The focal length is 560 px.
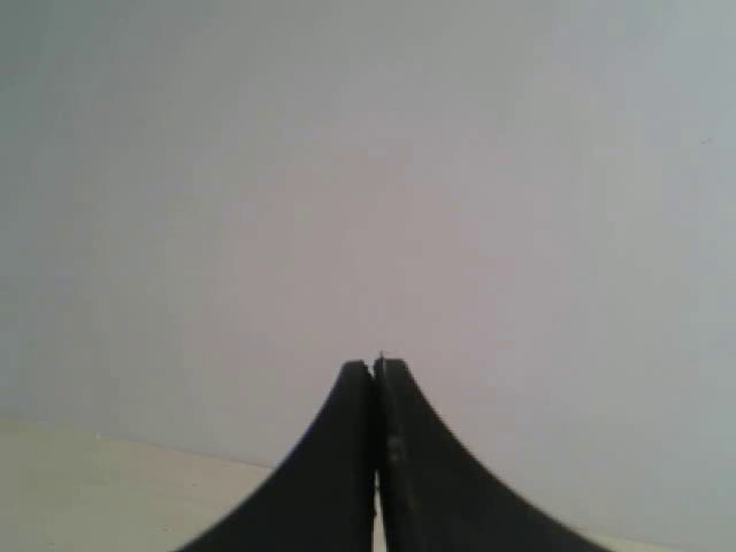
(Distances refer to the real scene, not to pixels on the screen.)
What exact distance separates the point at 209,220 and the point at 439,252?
0.262 metres

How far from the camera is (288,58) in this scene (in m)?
0.591

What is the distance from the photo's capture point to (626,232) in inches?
26.75

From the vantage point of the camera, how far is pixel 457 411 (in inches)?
27.56

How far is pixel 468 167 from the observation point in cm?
64.0

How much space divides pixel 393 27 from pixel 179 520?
535 mm

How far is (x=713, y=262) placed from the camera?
69.9cm

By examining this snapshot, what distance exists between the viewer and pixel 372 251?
2.125 ft

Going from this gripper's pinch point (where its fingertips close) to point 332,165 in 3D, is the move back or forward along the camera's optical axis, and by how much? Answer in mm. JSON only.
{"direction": "forward", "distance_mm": 501}

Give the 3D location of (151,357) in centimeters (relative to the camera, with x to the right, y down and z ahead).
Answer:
(-24.2, 12.0, 64.2)

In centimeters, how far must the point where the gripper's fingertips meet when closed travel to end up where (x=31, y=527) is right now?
49.1

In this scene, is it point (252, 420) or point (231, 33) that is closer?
point (231, 33)

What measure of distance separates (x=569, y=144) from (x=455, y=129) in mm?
136

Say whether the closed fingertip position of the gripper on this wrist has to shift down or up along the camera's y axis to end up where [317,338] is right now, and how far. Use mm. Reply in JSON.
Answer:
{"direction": "down", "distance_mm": 71}

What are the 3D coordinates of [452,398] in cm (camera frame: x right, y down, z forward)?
(10.6, 18.1, 69.5)

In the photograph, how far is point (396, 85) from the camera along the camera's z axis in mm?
610

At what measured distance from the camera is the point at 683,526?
2.464ft

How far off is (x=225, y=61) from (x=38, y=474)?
1.462 feet

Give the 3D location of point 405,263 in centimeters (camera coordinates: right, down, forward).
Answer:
(4.6, 1.6, 65.7)

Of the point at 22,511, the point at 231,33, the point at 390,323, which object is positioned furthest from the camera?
the point at 390,323

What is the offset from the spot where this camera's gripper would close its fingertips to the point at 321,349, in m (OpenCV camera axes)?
(-0.054, 0.084, 0.544)

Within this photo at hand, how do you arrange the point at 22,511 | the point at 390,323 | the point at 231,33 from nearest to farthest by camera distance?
the point at 22,511 < the point at 231,33 < the point at 390,323

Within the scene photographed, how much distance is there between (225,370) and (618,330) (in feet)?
1.566

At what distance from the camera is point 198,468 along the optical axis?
642 millimetres

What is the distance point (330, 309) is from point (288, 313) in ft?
0.161

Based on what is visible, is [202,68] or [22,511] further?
[202,68]
